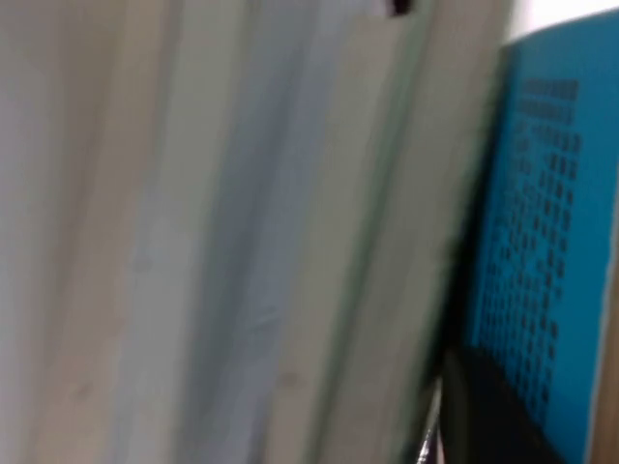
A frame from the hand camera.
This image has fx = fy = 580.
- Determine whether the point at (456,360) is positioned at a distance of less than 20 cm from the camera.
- yes
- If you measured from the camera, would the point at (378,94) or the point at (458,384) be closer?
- the point at (458,384)
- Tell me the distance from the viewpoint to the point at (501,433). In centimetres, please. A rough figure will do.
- 8 cm
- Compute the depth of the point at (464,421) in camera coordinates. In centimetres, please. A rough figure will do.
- 8 cm
